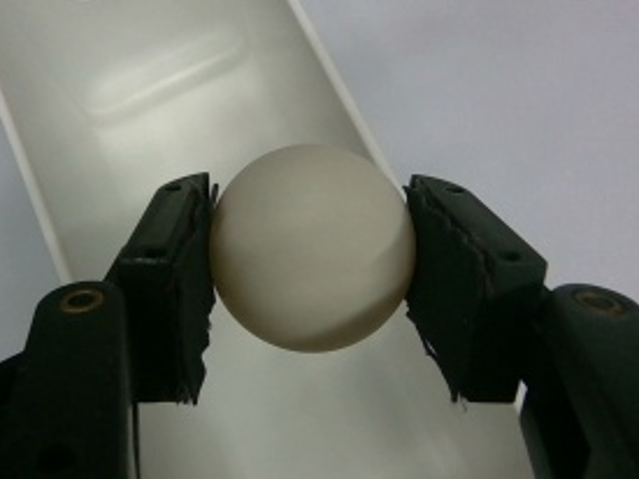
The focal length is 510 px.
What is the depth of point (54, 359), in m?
0.060
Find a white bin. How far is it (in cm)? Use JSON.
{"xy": [119, 84], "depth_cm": 25.4}
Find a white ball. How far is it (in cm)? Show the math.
Position in the image: (312, 245)
Endpoints: (313, 145), (313, 352)
Apparent span = 352 − 145 = 207 px
Real span ≈ 4.0 cm
Distance = focal length × real span / apparent span = 510 × 4.0 / 207 = 9.9 cm
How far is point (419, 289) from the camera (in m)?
0.094
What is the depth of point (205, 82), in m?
0.254
